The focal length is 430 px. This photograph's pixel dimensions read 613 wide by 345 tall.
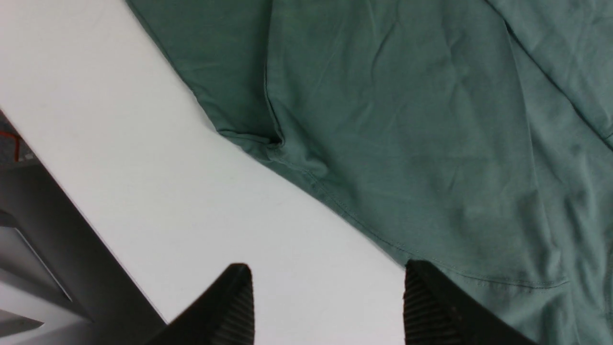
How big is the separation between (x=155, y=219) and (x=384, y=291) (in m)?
0.18

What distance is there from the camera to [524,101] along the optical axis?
33.6 cm

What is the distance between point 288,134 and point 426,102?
4.36 inches

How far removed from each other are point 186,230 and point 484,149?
23.2cm

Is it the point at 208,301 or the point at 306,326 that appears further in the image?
the point at 306,326

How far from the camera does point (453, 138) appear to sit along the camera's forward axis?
33.3 cm

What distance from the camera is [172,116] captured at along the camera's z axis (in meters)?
0.33

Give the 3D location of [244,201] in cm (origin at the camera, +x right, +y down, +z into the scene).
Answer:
(-5.4, 1.6, 32.5)

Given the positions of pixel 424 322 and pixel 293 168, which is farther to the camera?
pixel 293 168

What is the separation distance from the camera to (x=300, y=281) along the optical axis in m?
0.32

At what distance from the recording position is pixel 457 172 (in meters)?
0.33

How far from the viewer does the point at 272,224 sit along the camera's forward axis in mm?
324

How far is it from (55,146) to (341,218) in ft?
0.71

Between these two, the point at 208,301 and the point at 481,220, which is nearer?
the point at 208,301

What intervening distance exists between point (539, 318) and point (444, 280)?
0.26 meters

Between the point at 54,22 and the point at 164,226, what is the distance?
17.4 cm

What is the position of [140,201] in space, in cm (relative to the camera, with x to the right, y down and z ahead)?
(-12.9, 1.5, 32.1)

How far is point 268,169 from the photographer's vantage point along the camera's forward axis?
32.8 cm

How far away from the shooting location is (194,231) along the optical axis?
1.051 feet

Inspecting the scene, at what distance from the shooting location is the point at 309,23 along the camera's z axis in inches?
13.12

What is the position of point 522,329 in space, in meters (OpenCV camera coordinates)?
(0.150, 0.108, 0.316)
